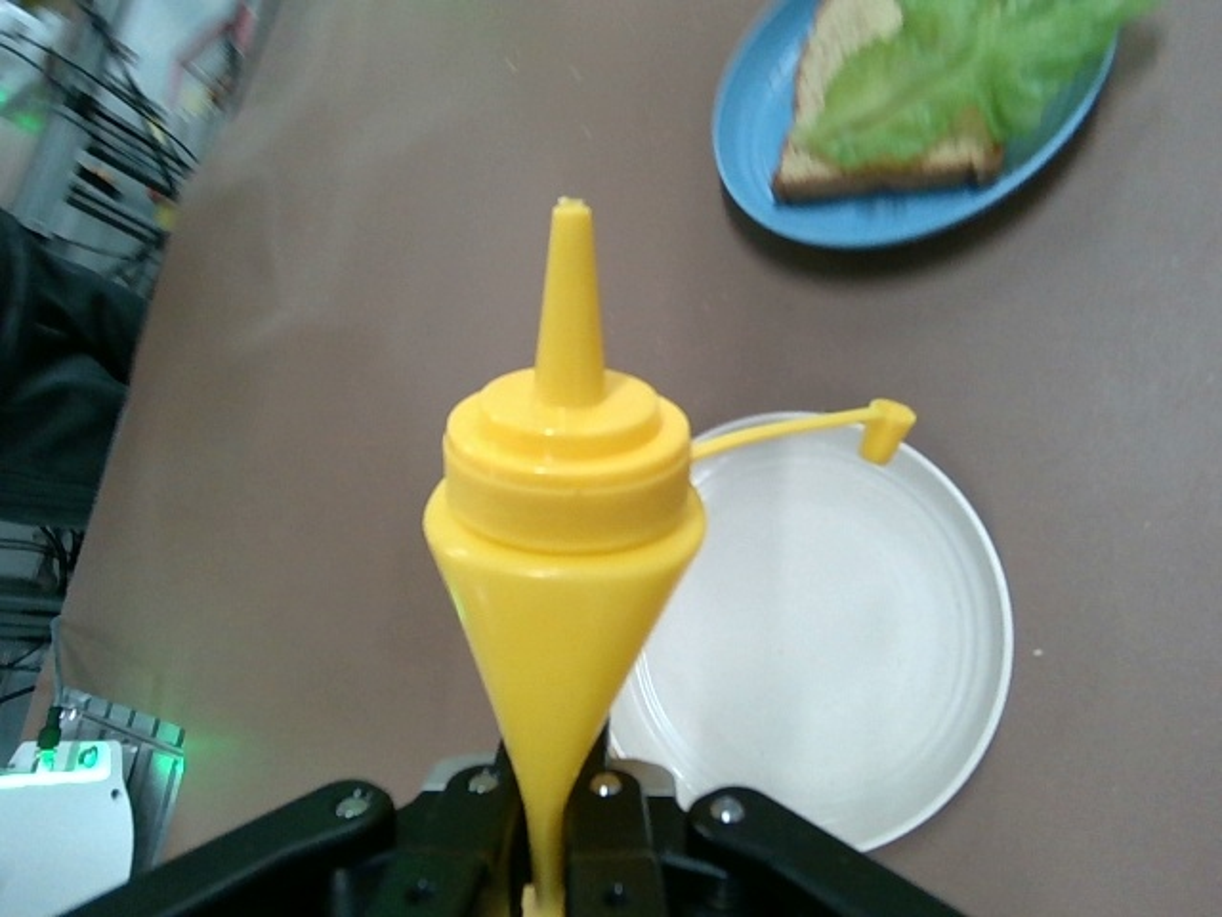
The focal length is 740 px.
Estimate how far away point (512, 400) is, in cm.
10.6
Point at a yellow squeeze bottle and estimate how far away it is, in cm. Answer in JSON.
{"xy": [566, 514], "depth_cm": 9.8}
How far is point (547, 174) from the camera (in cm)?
49.3
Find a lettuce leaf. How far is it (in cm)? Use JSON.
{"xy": [969, 62], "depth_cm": 33.2}
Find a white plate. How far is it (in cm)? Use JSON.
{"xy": [825, 663], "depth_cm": 33.1}
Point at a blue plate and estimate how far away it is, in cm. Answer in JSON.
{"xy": [753, 113], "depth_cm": 40.7}
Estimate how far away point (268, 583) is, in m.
0.549
